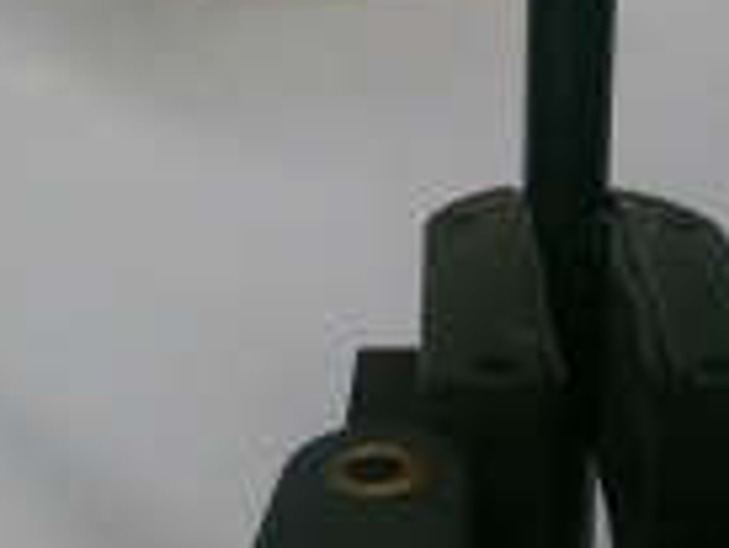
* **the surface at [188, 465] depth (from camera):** 17.5 cm
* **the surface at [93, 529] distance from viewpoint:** 16.9 cm
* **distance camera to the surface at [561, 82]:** 8.3 cm
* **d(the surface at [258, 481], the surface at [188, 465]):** 1.1 cm
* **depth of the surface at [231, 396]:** 18.3 cm
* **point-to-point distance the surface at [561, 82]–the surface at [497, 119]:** 13.9 cm
